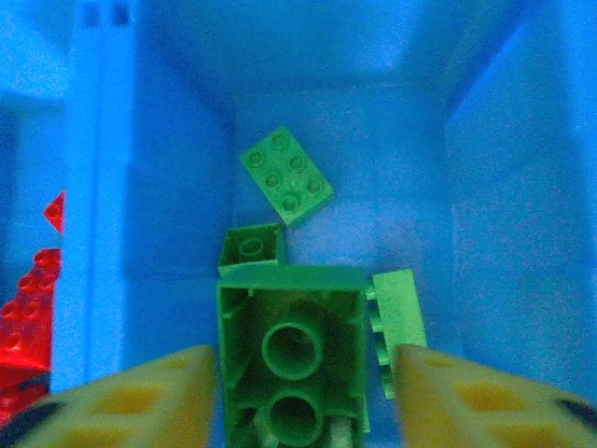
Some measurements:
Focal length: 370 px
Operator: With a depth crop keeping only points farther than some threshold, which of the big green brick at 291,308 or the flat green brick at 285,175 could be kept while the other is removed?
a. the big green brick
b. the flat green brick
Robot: b
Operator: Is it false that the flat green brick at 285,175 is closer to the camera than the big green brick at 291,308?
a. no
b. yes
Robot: b
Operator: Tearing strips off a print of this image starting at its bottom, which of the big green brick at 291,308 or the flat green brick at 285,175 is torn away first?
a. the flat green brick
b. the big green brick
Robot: b
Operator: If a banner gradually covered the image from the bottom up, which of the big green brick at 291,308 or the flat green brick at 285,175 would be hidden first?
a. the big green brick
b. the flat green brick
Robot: a
